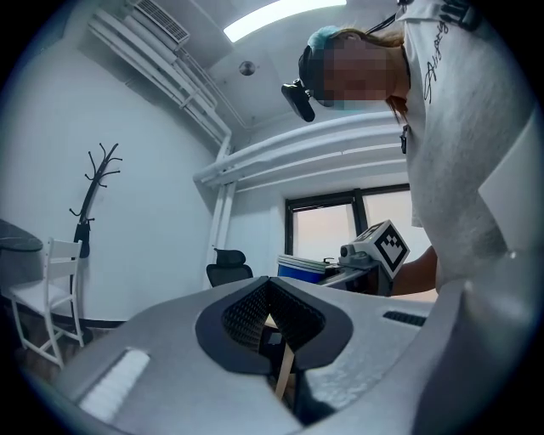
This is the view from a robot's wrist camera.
Does point (309,253) lie beyond 3 feet of the camera? Yes.
I'd like the distance from the camera to point (352,149). Measure in feet. Number only. 3.4
please estimate depth for point (206,149)
Measure in feet. Number only. 6.7
